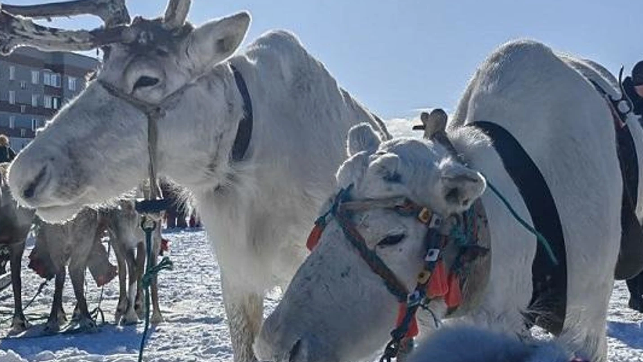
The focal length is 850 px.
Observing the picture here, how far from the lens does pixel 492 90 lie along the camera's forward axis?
3.21m

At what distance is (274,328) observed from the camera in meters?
2.00

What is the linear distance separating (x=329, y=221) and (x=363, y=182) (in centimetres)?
14

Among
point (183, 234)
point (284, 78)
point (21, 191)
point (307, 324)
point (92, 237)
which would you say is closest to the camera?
point (307, 324)

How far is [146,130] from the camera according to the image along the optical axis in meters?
3.29

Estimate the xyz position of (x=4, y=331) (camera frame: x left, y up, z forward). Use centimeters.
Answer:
(297, -141, 784)

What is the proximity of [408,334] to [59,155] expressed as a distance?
1.62 metres

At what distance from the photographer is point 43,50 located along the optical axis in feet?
12.8

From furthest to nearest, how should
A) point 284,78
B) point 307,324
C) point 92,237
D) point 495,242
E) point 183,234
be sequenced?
point 183,234, point 92,237, point 284,78, point 495,242, point 307,324

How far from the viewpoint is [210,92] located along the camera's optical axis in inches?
136

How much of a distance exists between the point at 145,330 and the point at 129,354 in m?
3.30

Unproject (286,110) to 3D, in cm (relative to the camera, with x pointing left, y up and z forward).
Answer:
(15, 30, 366)

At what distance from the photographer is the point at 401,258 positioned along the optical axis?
2160 mm

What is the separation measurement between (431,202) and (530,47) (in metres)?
1.44

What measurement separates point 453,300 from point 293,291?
1.51 feet

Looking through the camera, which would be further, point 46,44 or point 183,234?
point 183,234

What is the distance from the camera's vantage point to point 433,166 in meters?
2.28

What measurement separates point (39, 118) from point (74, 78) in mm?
3664

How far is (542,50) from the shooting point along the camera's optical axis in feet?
11.2

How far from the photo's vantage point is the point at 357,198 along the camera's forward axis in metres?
2.17

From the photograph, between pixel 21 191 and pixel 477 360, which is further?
pixel 21 191

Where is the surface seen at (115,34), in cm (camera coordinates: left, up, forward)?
(85, 60, 346)

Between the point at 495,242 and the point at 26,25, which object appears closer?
the point at 495,242
